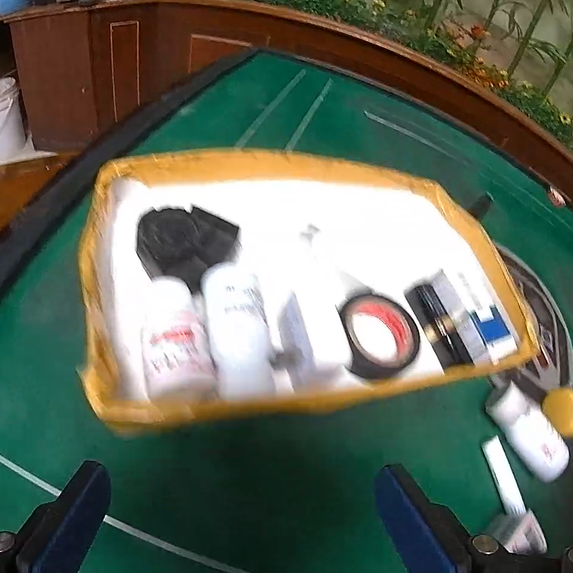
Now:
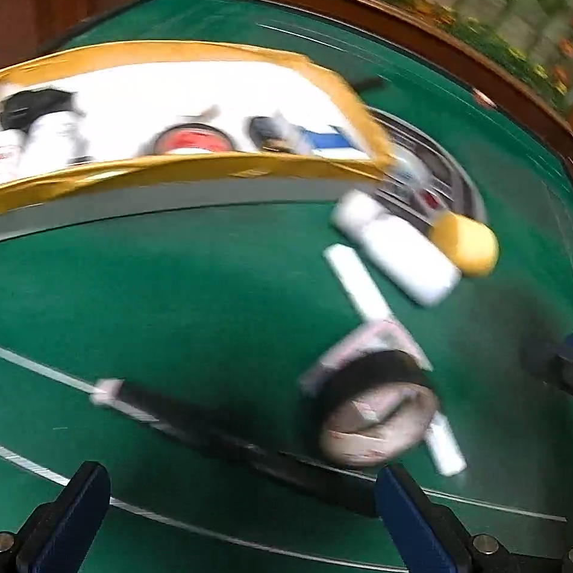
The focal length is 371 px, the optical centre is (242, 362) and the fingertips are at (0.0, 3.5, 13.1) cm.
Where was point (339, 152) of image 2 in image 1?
[499, 345]
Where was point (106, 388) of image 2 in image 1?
out of view
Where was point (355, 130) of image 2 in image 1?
[504, 307]
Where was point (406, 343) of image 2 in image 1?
[537, 532]
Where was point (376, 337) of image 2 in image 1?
[523, 534]
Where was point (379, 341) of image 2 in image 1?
[525, 538]
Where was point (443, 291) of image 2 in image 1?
[559, 470]
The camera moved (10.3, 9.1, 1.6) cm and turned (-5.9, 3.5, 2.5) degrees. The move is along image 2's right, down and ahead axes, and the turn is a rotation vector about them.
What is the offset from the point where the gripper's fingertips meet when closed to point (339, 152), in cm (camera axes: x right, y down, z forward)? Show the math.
Same point in image 1: (499, 345)
Lens distortion: too large to triangulate
Depth ≈ 20.1 cm
Right of the camera ≈ 6.1 cm
Down from the camera ≈ -13.3 cm
From the fingertips = (right, down, depth) - fingertips = (6.1, -13.3, 20.1) - (0.0, 3.5, 13.1) = (6.1, -16.8, 7.0) cm
Between the fingers? no
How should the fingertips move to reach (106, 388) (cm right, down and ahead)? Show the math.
Same point in image 1: out of view, so can't triangulate
Depth ≈ 15.6 cm
Right of the camera ≈ -6.0 cm
Down from the camera ≈ 1.2 cm
From the fingertips = (right, down, depth) - fingertips = (-6.0, 1.2, 15.6) - (0.0, 3.5, 13.1) = (-6.0, -2.3, 2.5) cm
Between the fingers? no
